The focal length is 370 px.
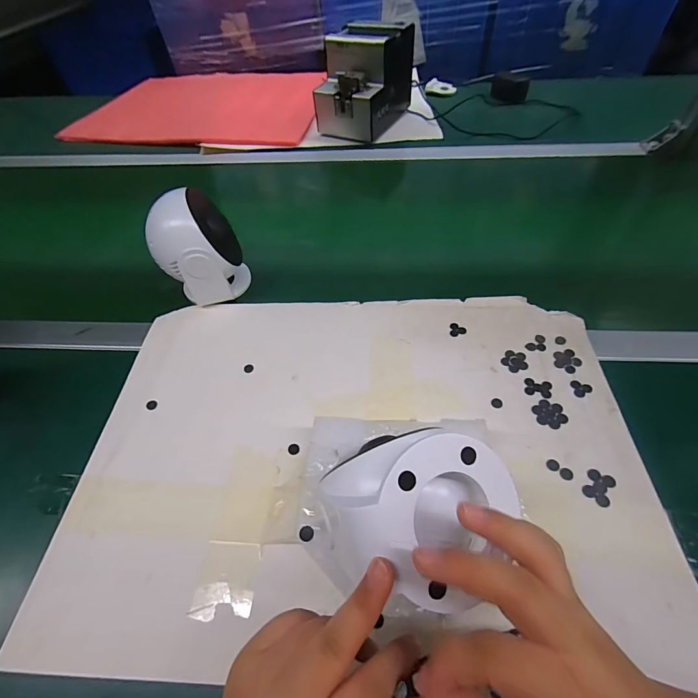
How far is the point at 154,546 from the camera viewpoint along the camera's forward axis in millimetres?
299

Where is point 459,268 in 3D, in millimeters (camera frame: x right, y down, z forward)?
(349, -255, 1153)

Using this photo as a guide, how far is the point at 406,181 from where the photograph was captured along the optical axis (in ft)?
3.696

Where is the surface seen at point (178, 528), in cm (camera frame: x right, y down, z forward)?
(-14.3, 15.0, 30.6)

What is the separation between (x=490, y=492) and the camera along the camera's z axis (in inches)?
7.95

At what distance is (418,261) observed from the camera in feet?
3.999

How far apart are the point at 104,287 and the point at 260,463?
1.975 metres

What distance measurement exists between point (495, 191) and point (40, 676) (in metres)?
1.212

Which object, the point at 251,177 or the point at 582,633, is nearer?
the point at 582,633

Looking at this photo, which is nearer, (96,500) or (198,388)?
(96,500)

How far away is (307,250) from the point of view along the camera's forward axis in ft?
4.212

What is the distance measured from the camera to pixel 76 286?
1.762 meters

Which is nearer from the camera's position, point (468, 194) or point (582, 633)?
point (582, 633)

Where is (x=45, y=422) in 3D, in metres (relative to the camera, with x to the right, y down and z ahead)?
(-0.313, 0.076, 0.377)

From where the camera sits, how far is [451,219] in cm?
112.8

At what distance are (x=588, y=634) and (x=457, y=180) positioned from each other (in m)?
1.129

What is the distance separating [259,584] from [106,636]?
11.4cm

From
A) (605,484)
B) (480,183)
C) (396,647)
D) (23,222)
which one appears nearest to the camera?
(396,647)

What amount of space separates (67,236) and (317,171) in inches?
50.48

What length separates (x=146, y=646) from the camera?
0.852ft

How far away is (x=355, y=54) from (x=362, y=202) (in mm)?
533

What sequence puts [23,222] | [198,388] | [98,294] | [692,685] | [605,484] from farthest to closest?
[98,294] > [23,222] > [198,388] > [605,484] > [692,685]

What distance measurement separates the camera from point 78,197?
5.293ft
